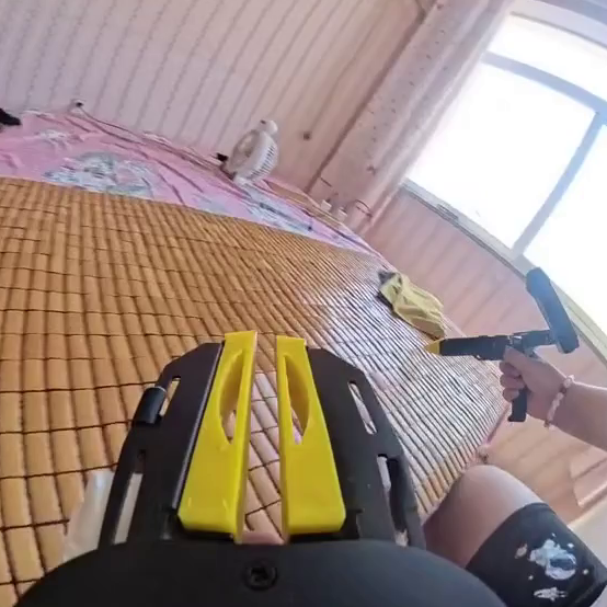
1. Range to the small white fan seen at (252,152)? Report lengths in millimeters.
About 1179 millimeters.
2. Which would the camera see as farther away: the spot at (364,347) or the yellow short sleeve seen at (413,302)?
The yellow short sleeve seen at (413,302).
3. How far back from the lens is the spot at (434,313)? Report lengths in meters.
About 1.002 meters.
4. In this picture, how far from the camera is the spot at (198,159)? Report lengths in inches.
About 51.8 inches.
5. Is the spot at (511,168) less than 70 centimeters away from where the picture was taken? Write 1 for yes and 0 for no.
0
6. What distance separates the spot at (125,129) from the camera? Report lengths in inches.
About 48.4 inches.
